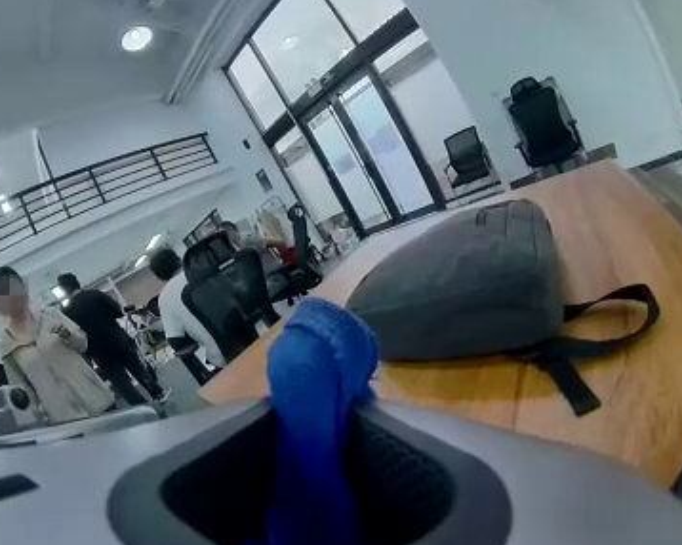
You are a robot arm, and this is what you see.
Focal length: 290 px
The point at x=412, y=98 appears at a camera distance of 3.68 m.
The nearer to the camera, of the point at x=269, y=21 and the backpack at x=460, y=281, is the backpack at x=460, y=281.
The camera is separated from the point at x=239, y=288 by 1.45 m.
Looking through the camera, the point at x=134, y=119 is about 4.54 m away.
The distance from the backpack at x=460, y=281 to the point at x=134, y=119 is 6.80 m.
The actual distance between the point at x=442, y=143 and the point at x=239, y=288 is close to 3.64 m.
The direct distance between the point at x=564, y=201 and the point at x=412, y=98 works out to 3.84 m.
